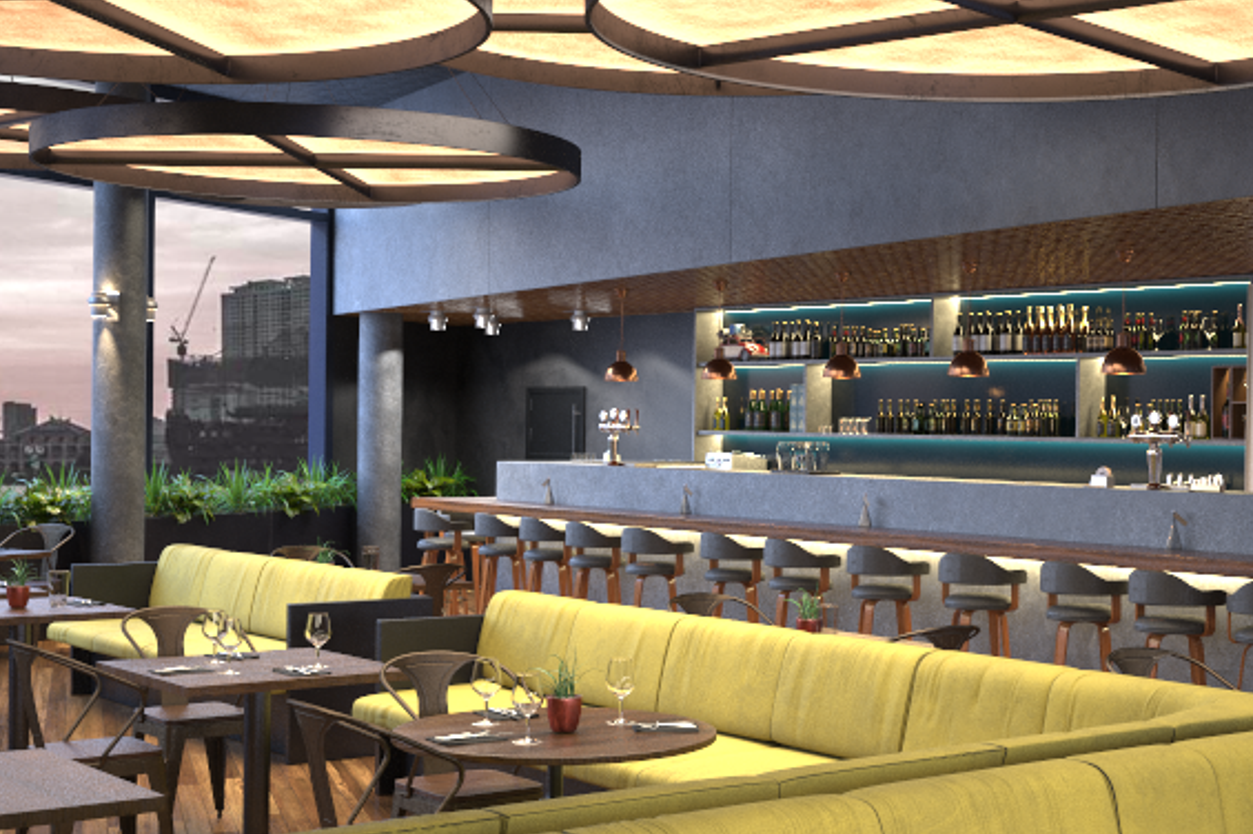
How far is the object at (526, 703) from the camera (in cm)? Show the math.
Edge pixels: (526, 672), (531, 746)
Actual span ≈ 22.3 cm
Span in the image = √((531 − 526)² + (746 − 672)²) = 74 px
Focal length ≈ 1970 px
Depth = focal length × actual span / span in the image = 1970 × 22.3 / 74 = 593.7 cm
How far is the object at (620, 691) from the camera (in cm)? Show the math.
Edge pixels: (619, 657), (619, 726)
Actual span ≈ 22.4 cm
Span in the image = 726 − 657 = 69 px
Depth = focal length × actual span / span in the image = 1970 × 22.4 / 69 = 639.5 cm
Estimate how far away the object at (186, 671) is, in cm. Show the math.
Edge pixels: (150, 672), (214, 666)
Actual span ≈ 24.2 cm
Span in the image = √((214 − 150)² + (672 − 666)²) = 64 px
Depth = focal length × actual span / span in the image = 1970 × 24.2 / 64 = 744.9 cm
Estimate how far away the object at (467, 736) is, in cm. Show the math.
Edge pixels: (429, 740), (506, 733)
Actual span ≈ 23.3 cm
Span in the image = √((506 − 429)² + (740 − 733)²) = 77 px
Depth = focal length × actual span / span in the image = 1970 × 23.3 / 77 = 596.1 cm
